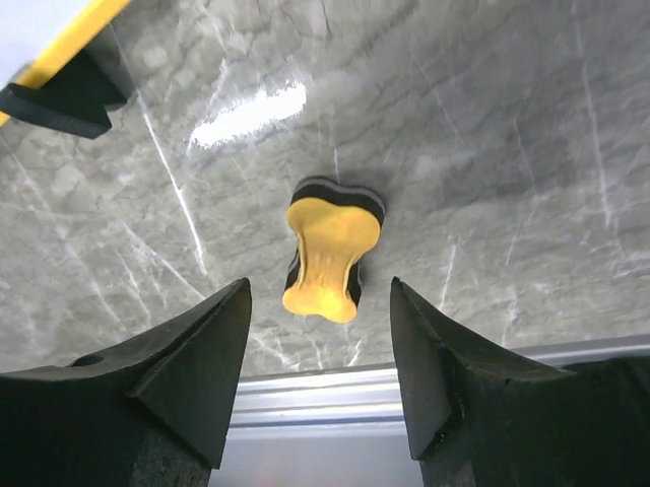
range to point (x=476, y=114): 0.14 m
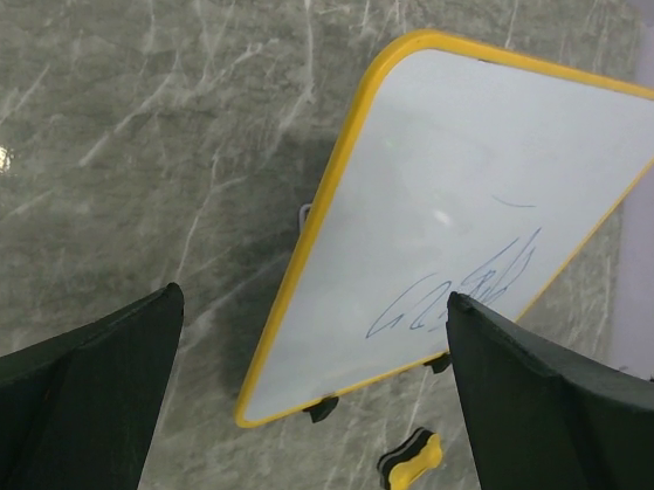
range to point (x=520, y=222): 0.33 m
